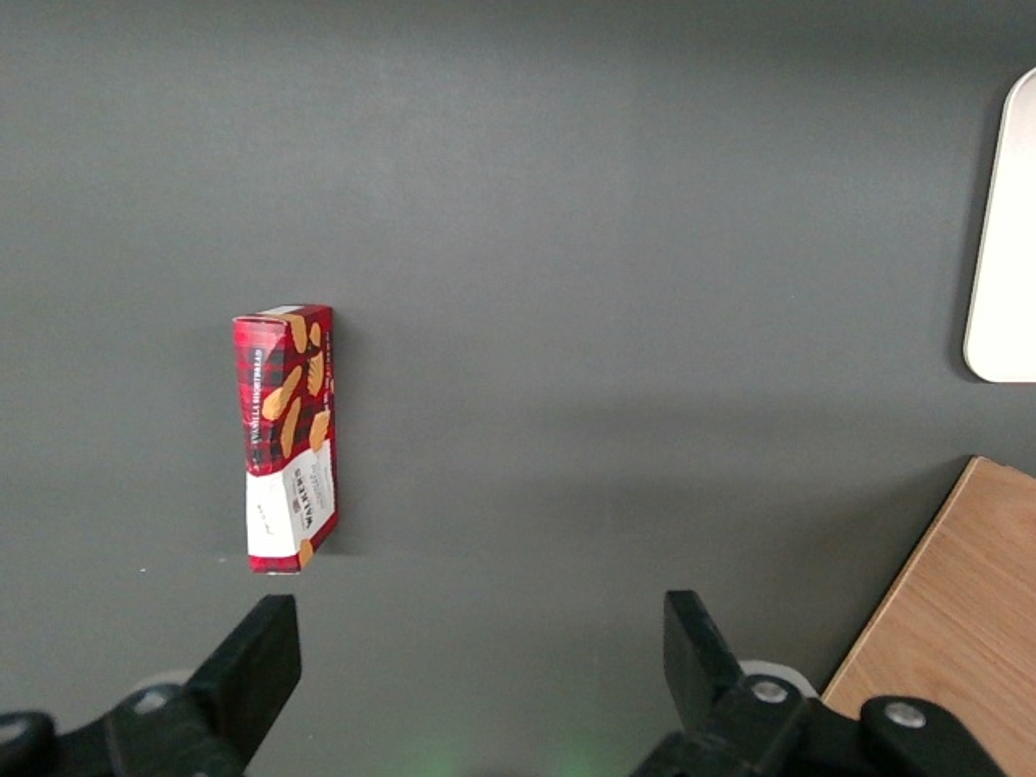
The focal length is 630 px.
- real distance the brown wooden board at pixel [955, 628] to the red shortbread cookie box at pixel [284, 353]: 58.3 cm
